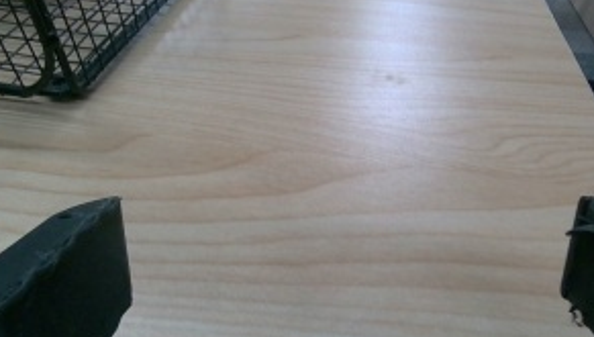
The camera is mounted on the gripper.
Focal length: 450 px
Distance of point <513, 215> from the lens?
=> I'd estimate 15.9 cm.
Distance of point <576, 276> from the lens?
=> I'd estimate 8.1 cm.
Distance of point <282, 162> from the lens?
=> I'd estimate 17.7 cm.
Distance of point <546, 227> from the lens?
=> I'd estimate 15.5 cm.
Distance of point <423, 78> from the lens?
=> I'd estimate 22.1 cm.
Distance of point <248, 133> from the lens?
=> I'd estimate 19.0 cm.
